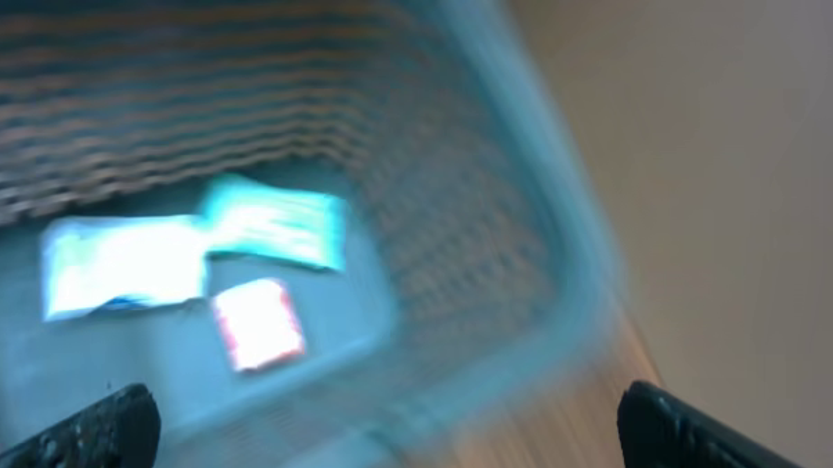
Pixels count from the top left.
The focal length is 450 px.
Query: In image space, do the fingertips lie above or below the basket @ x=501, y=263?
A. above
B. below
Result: B
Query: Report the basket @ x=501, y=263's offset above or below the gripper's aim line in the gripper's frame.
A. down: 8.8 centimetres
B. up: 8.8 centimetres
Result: A
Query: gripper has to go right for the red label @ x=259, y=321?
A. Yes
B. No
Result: B
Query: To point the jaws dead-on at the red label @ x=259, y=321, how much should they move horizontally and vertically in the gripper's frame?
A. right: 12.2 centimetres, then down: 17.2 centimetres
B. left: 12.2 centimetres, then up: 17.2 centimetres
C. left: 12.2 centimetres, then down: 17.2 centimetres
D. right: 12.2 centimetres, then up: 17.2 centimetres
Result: C
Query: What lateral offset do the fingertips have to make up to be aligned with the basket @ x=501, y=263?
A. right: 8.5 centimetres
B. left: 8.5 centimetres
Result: A
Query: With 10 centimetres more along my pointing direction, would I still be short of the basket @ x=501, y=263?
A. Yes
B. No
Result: A
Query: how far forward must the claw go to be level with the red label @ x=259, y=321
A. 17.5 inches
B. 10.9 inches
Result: B
